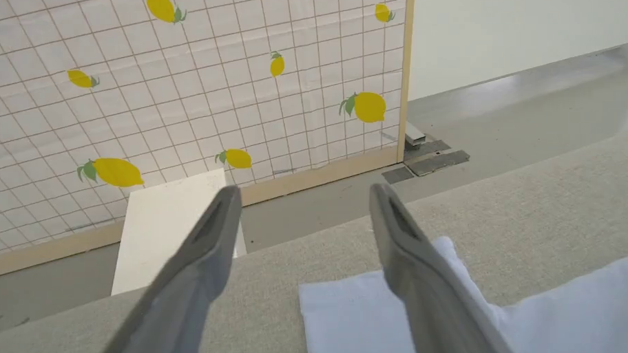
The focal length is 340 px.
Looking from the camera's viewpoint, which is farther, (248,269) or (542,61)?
(542,61)

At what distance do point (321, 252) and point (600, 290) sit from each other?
8.30 inches

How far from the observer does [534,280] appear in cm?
26.1

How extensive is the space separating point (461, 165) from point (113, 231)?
931mm

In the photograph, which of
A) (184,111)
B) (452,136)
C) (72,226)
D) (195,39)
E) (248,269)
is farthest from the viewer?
(452,136)

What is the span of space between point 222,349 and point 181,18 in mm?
548

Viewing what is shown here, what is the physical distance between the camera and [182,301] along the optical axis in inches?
2.75

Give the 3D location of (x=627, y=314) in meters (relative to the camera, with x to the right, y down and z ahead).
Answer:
(0.214, 0.094, 0.231)

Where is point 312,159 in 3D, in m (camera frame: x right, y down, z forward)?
(-0.005, -0.045, 0.849)

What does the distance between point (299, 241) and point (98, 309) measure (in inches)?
7.70

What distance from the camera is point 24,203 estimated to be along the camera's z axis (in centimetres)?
67.8

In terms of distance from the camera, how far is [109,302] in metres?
0.299

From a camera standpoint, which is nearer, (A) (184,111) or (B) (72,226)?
(A) (184,111)

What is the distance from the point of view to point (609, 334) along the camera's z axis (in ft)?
0.729

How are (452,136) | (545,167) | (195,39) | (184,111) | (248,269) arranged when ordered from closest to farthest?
(248,269) → (545,167) → (195,39) → (184,111) → (452,136)

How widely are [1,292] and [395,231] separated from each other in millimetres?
1046

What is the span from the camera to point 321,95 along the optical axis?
749mm

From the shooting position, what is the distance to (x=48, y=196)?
2.252ft

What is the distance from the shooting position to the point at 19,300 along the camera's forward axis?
0.719 m

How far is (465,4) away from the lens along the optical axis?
0.903 metres

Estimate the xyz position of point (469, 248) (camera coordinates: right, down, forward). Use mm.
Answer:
(133, 61, 294)

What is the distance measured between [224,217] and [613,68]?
170.6 cm

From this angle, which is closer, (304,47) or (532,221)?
(532,221)
